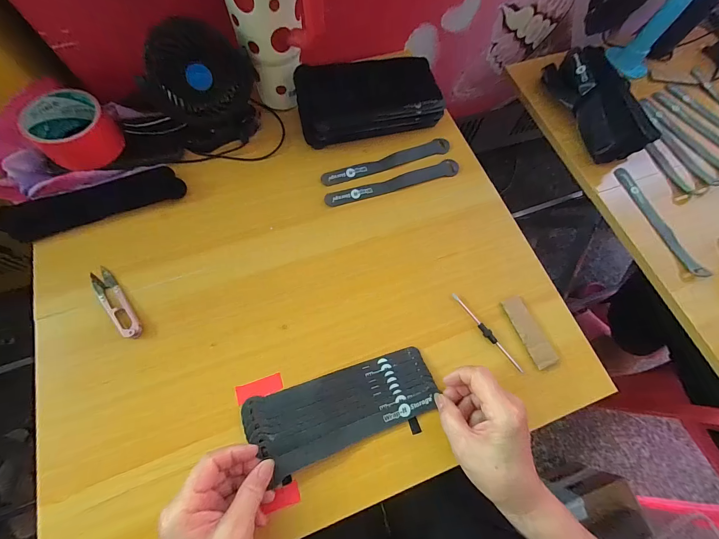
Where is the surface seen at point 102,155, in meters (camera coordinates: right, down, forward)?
(-0.333, -0.148, 0.397)

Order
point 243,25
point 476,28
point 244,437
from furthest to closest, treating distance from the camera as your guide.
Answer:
point 476,28 > point 243,25 > point 244,437

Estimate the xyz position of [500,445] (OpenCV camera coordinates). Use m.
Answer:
(0.118, 0.148, 0.257)

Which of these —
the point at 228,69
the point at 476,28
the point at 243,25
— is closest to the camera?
the point at 243,25

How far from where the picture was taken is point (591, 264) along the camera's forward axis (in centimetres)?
104.7

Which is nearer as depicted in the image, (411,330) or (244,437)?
(244,437)

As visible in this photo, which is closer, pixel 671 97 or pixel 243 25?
pixel 243 25

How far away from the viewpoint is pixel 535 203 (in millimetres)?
1104

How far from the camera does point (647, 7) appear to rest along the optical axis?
59.9cm

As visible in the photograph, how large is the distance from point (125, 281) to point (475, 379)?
0.406 m

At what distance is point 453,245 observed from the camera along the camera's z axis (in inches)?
15.97

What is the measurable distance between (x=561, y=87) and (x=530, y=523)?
62.5cm

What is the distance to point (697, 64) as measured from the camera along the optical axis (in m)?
0.583

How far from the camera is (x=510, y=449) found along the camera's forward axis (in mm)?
255

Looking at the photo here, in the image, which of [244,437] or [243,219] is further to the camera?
[243,219]

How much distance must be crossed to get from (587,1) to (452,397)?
2.410 ft

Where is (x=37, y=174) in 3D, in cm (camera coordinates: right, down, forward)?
(-42.6, -12.5, 40.6)

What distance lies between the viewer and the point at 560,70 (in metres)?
0.525

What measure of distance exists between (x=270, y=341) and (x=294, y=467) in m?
0.130

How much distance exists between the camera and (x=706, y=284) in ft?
1.611

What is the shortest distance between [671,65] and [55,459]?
110.1 centimetres

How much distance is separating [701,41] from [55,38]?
106.7cm

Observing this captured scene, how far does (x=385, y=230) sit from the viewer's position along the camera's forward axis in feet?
1.334
